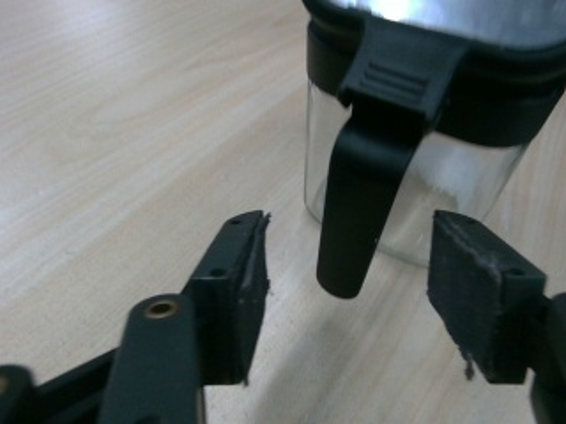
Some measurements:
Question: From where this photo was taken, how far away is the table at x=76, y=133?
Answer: 212 millimeters

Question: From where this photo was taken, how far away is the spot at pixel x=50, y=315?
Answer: 146 millimeters

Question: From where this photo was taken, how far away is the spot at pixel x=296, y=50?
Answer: 270 millimeters

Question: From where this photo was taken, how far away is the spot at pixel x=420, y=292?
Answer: 148 millimeters

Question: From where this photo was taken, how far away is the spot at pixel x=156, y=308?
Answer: 70 millimeters

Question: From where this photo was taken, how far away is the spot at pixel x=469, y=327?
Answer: 76 millimeters

